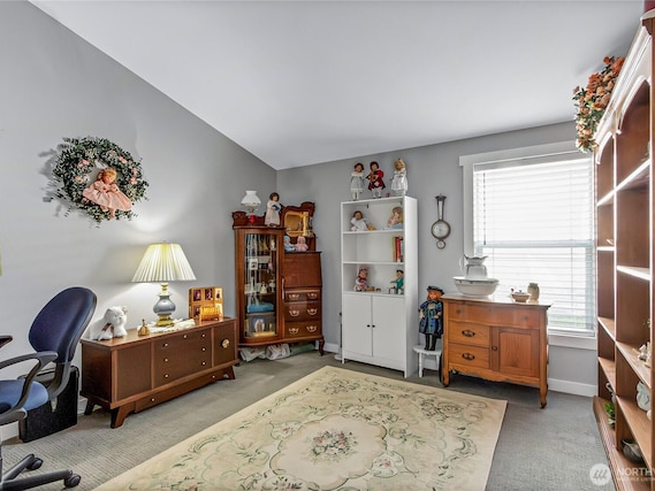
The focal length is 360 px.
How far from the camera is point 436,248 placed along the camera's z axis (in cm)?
381

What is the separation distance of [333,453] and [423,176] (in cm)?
282

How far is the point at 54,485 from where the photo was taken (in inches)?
77.1

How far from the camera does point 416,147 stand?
155 inches

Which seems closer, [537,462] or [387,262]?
[537,462]

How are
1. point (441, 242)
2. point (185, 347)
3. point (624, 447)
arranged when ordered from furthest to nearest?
point (441, 242) → point (185, 347) → point (624, 447)

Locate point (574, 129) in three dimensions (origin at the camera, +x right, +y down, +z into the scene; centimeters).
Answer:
(213, -100, 310)

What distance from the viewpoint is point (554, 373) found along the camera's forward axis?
3.22 metres

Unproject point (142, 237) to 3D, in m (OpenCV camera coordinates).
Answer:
(-1.71, -0.07, 3.32)

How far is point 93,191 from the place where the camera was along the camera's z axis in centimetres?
288

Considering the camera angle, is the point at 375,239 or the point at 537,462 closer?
the point at 537,462

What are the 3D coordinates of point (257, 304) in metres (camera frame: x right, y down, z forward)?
(-0.82, 0.68, 4.17)

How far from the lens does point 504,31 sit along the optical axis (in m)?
2.27

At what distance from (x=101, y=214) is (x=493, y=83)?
3.28 metres

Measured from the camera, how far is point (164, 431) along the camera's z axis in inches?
99.5

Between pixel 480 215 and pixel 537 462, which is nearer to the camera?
pixel 537 462

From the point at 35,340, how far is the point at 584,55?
155 inches

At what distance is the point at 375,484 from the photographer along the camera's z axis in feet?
6.26

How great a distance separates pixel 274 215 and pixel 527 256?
274 cm

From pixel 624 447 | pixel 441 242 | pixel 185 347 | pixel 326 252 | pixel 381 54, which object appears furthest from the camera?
pixel 326 252

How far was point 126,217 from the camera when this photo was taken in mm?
3196

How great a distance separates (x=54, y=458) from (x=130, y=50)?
9.95 ft

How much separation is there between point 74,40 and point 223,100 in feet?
3.98
